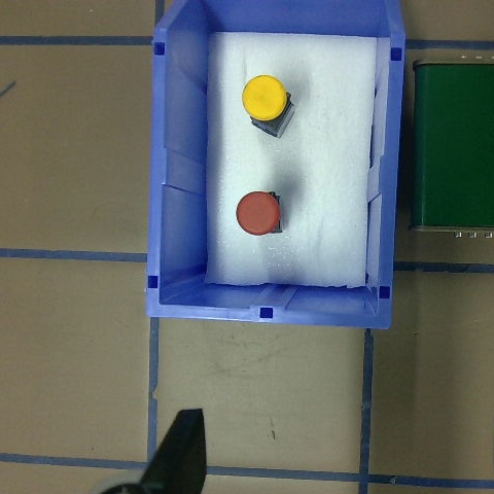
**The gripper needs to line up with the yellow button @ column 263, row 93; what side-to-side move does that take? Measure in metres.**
0.054 to the left

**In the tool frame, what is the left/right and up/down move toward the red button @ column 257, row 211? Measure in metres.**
0.060 to the left; 0.061 up

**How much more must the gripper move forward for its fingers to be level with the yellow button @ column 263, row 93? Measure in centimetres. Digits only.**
27.4

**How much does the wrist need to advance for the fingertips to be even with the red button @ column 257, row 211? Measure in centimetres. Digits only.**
26.4

